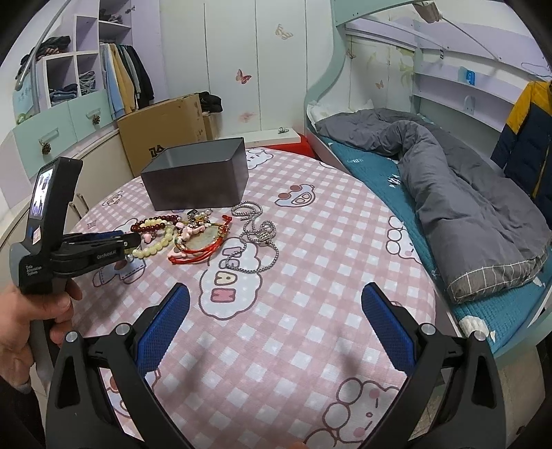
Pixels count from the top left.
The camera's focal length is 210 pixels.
The image puts pixel (258, 306) at a depth of 17.1 centimeters.
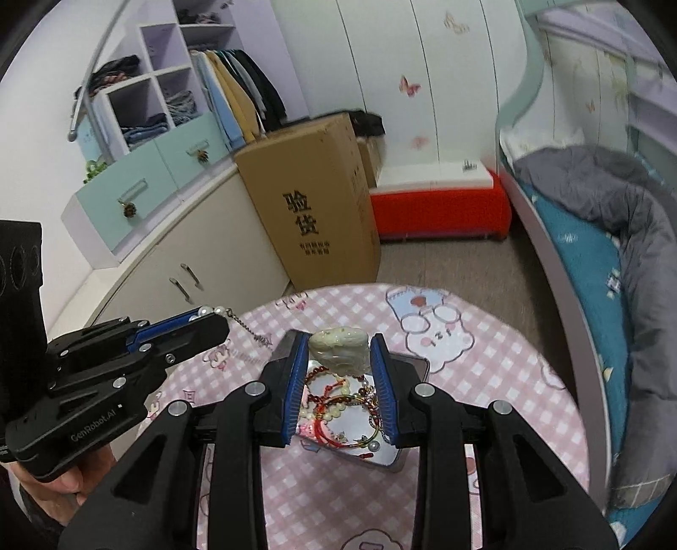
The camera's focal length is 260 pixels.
The image puts pixel (411, 182) at a depth of 129.1 centimeters.
